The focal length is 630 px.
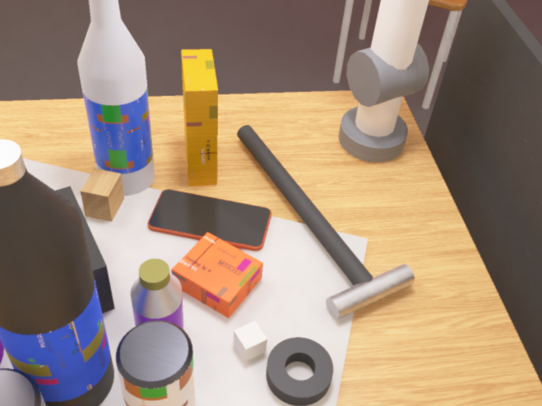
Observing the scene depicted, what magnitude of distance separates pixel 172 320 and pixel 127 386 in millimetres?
115

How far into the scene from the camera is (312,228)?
2.612ft

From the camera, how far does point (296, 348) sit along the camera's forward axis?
0.67m

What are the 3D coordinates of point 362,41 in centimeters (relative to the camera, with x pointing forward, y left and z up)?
(282.2, -41.4, 73.2)

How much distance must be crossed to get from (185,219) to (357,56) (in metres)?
0.32

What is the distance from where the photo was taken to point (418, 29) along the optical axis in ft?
2.59

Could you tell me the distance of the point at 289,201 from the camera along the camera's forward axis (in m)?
0.83

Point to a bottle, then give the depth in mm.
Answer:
(157, 294), 617 mm

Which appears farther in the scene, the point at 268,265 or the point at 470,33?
the point at 470,33

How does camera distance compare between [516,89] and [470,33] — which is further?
[470,33]

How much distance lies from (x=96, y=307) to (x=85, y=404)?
0.12 m

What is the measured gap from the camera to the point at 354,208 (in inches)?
33.52

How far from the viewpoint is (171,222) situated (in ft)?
2.62

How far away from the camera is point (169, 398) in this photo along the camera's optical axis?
0.54m

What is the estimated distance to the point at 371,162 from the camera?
0.92m

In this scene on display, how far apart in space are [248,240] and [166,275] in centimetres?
19.0

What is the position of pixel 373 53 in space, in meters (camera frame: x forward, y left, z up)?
(0.822, -0.136, 0.197)

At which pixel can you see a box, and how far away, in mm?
[218, 274], 717 mm

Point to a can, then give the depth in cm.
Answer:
[157, 380], 52.4 cm

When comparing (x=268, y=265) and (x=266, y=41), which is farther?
(x=266, y=41)
